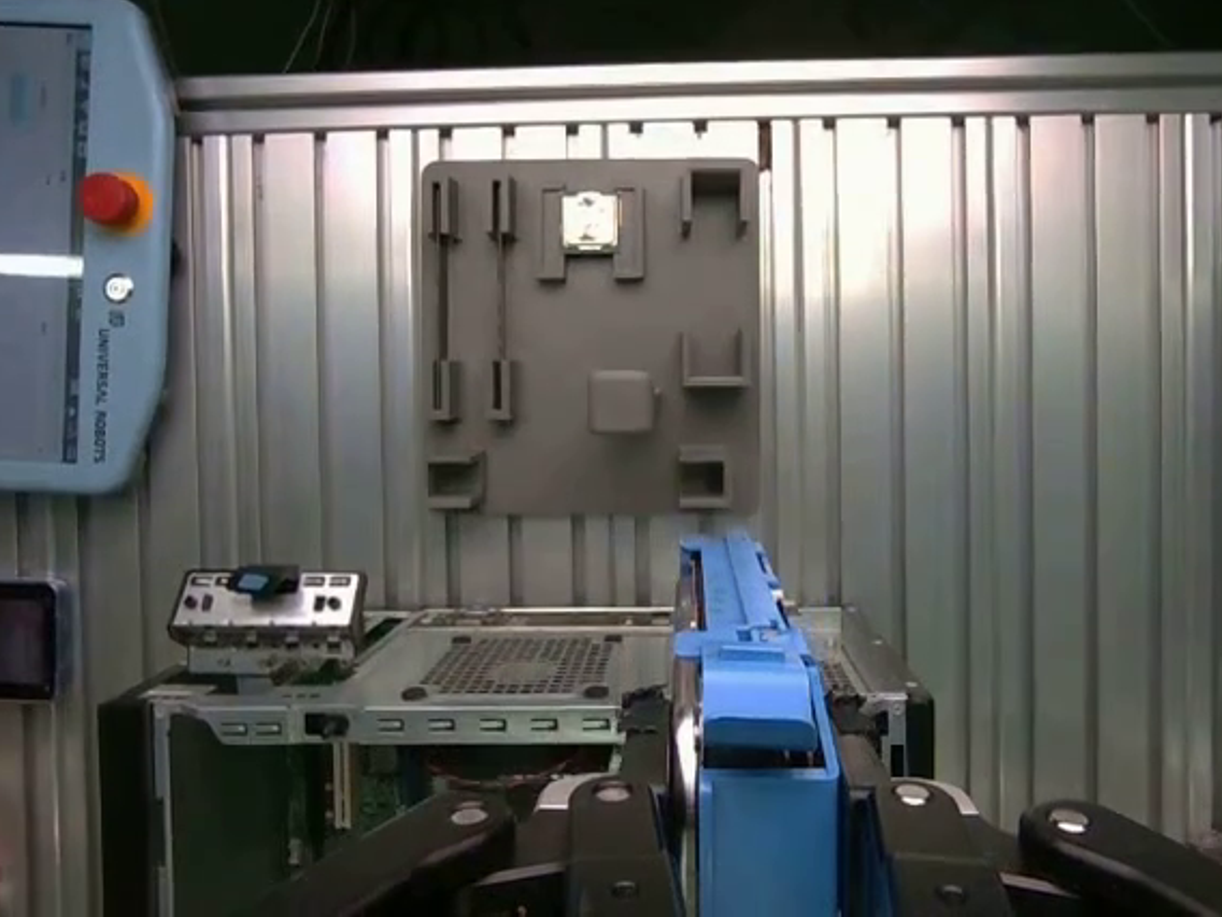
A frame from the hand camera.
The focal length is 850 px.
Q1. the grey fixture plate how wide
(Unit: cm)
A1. 20.4 cm or so.

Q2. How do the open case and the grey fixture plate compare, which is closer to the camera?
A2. The open case is nearer the lens.

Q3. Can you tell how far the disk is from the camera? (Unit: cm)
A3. That's 18.0 cm.

